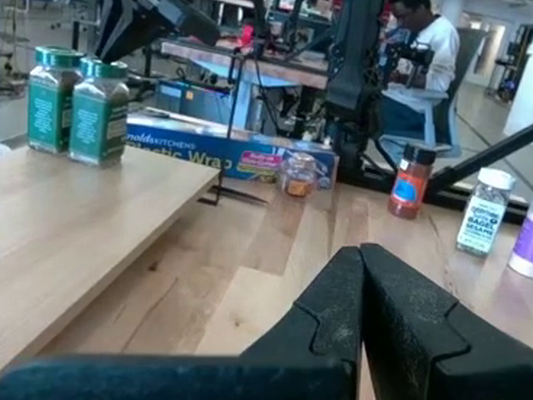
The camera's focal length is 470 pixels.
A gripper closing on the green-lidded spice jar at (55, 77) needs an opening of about 0.04 meters.
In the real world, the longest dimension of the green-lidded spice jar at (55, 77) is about 0.11 meters.
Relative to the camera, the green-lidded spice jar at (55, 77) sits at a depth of 0.46 meters.
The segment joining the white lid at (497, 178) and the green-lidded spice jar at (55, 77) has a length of 0.51 meters.
